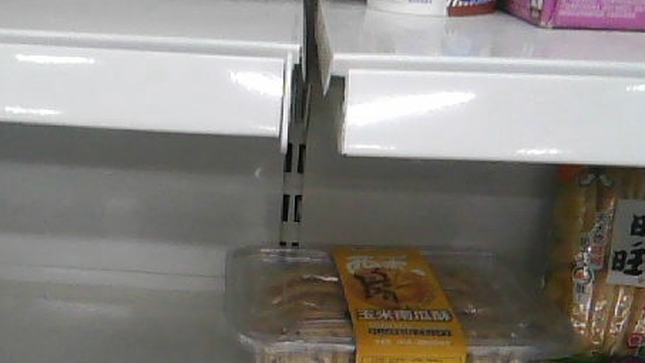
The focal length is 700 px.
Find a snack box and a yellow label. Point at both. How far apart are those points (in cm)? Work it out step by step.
Snack box: pixel (286, 315), depth ≈ 49.5 cm
Yellow label: pixel (410, 342), depth ≈ 46.0 cm
Difference across the image ≈ 8.1 cm
Depth difference = 49.5 − 46.0 = 3.5 cm
Straight-line distance = √(difference across the image² + depth difference²) = √(8.1² + 3.5²) = 8.8 cm
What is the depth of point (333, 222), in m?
0.661
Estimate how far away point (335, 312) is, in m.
0.494
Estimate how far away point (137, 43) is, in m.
0.259
